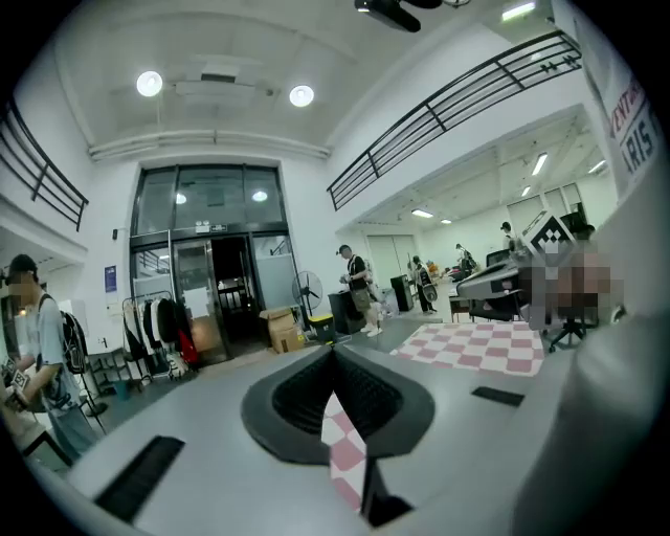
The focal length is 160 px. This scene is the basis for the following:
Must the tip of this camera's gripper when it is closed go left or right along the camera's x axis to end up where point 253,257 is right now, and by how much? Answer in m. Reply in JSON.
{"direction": "left", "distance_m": 1.676}

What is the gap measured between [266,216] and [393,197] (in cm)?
291.5

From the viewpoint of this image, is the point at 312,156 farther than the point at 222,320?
Yes

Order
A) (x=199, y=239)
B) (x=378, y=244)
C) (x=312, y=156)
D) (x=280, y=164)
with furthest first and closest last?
(x=378, y=244) → (x=312, y=156) → (x=280, y=164) → (x=199, y=239)

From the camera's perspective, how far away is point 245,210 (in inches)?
132.52

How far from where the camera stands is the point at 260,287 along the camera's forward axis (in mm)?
3179

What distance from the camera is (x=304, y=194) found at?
12.803 feet

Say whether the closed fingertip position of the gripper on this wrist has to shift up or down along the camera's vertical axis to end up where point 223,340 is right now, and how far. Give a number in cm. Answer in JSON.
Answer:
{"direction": "down", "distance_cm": 136.9}

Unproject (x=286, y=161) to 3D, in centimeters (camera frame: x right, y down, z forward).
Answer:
(-121.9, -293.2, 375.4)

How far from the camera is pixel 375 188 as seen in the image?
2.90 meters

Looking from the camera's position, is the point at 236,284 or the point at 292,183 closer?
the point at 236,284

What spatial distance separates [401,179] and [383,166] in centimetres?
72.4

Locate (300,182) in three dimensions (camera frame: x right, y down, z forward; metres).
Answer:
(-0.805, -2.320, 3.906)

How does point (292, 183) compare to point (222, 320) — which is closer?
point (222, 320)

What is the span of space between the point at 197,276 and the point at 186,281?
0.747ft

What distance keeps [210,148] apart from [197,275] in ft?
9.95

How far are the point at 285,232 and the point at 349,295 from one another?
2.15m

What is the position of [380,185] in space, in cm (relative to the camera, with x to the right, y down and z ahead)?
(96.4, -161.0, 278.3)

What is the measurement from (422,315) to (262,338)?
381.1 centimetres

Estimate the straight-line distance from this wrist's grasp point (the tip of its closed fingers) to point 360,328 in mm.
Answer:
3325

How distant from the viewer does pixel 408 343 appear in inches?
26.88

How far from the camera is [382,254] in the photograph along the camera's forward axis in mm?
5405

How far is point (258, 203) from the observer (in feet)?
11.69

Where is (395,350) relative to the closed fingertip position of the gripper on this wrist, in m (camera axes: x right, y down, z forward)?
(0.296, 0.334, 0.558)

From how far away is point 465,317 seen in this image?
2.12 m

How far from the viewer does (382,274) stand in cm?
519.8

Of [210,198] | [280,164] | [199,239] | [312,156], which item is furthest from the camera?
[312,156]
